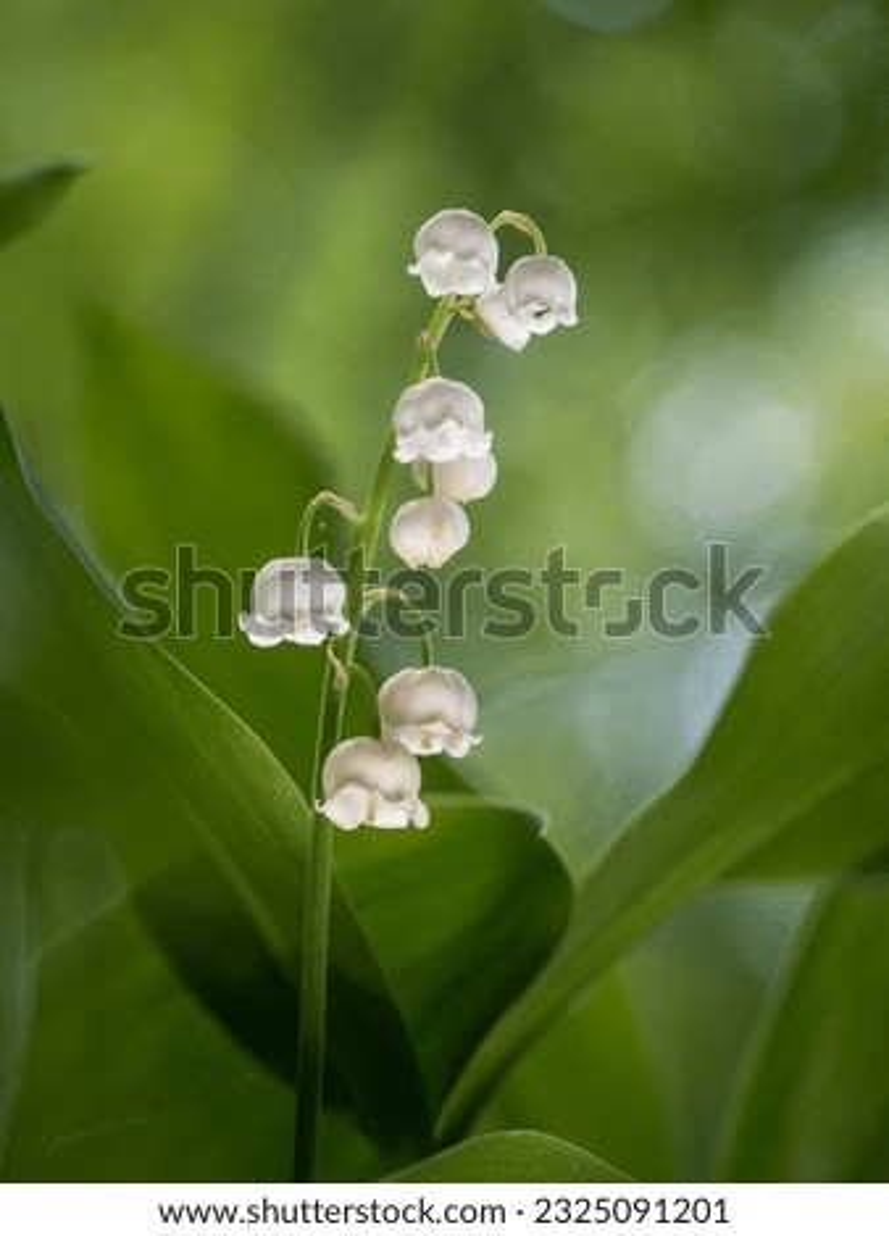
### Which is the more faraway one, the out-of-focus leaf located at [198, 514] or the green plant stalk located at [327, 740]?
out-of-focus leaf

